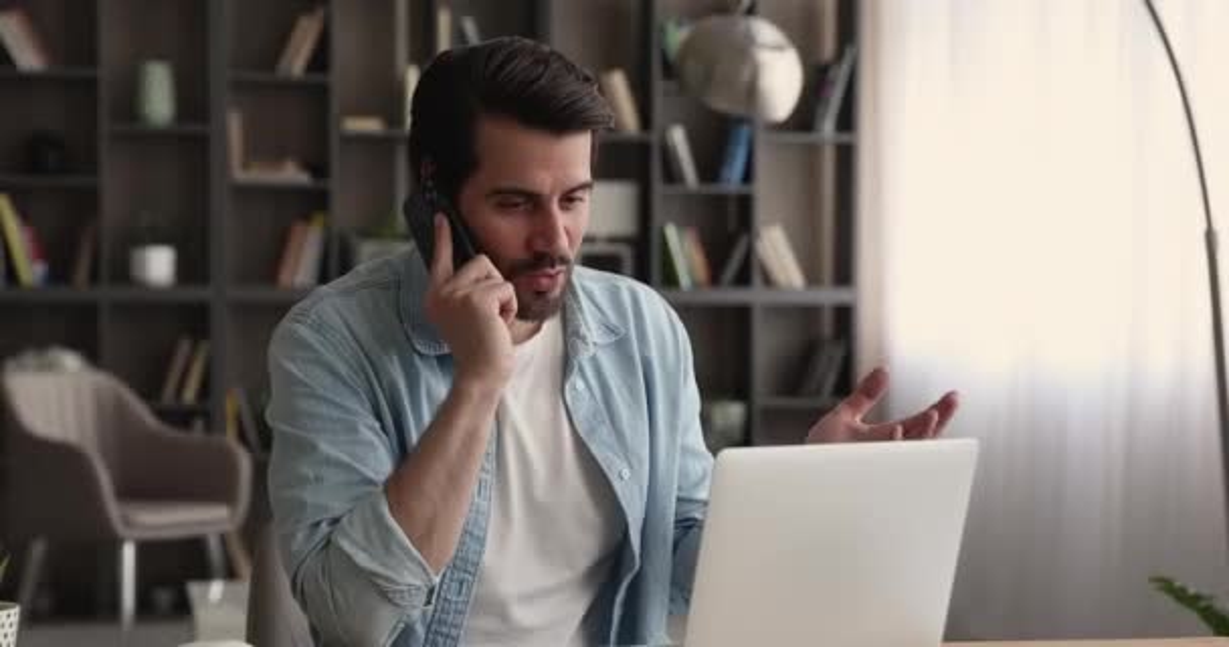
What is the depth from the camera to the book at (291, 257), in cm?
925.5
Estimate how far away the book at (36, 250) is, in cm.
896.4
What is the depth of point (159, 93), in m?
9.019
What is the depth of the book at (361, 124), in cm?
920.0
